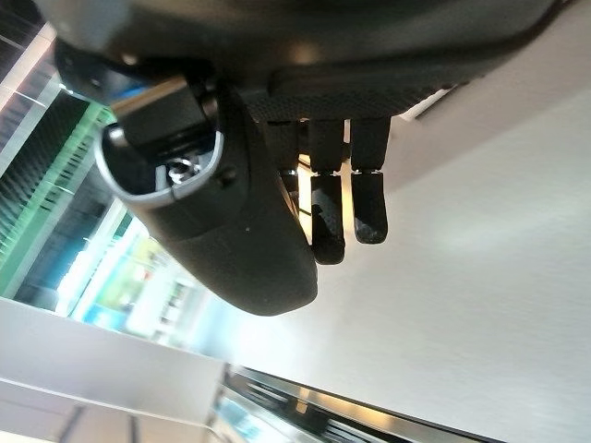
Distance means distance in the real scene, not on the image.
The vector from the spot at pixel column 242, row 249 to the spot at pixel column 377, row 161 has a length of 8.8 cm.
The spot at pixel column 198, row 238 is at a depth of 6.3 cm.
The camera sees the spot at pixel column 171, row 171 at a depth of 5.8 cm.
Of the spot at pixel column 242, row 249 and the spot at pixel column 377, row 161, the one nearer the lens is the spot at pixel column 242, row 249.
